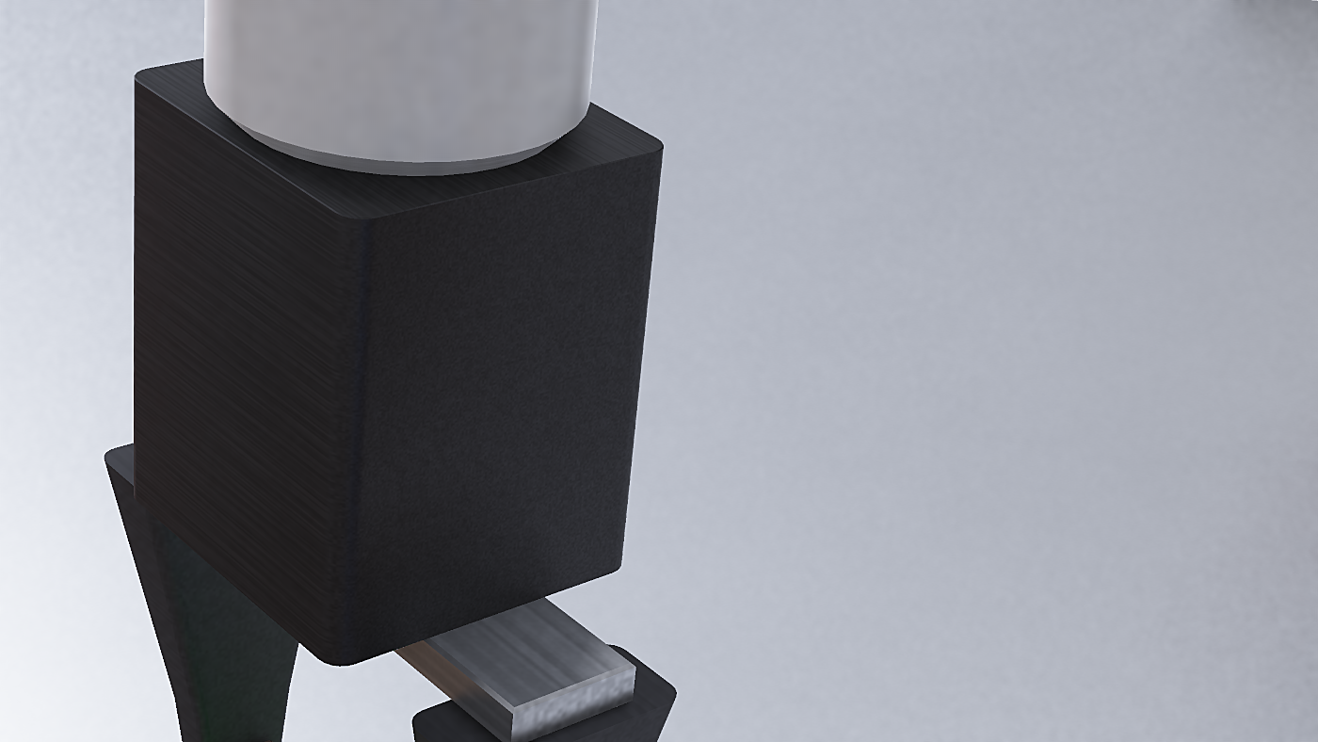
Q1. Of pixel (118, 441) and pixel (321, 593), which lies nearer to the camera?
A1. pixel (321, 593)

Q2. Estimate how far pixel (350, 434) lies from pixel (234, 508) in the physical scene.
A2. around 0.030 meters

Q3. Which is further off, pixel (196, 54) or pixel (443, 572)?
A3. pixel (196, 54)

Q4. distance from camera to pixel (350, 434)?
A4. around 0.299 meters

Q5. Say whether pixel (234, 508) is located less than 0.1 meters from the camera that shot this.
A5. nope

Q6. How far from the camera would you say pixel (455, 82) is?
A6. around 0.291 meters

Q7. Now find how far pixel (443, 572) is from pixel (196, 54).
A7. around 0.707 meters

